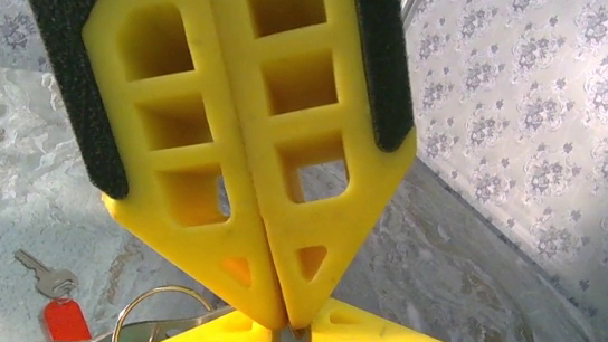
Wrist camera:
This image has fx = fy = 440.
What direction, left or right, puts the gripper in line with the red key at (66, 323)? Left.
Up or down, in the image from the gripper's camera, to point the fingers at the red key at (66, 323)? Down.
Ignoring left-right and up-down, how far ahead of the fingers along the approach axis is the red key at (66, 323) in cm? 13.8 centimeters.
